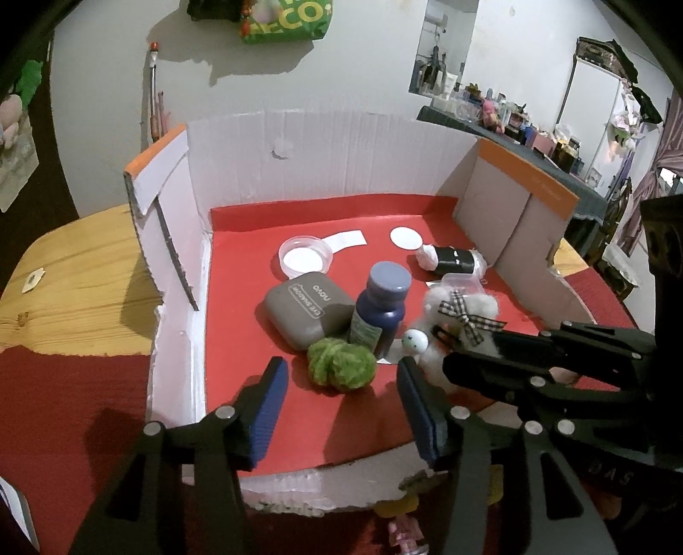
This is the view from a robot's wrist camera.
length the fuzzy green plush seen at [340, 365] please
A: 1.4 inches
B: 2.1 inches
A
How wide do my fingers need to spread to hold the fuzzy green plush seen at [340, 365]?
A: 2.0 inches
B: 4.3 inches
C: 0.9 inches
D: 0.4 inches
C
